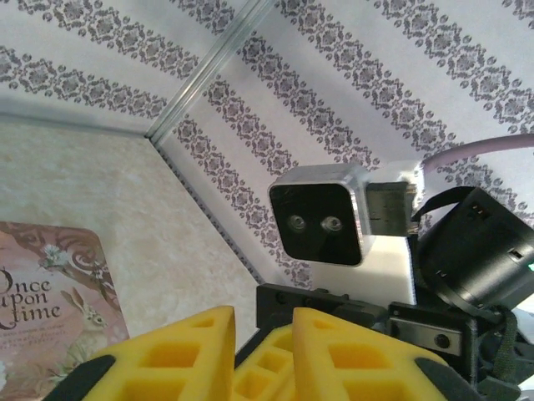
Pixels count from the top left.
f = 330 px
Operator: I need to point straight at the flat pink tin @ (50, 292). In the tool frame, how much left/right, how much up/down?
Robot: left: 206 mm / down: 143 mm
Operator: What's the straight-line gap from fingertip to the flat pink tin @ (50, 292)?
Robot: 305 mm
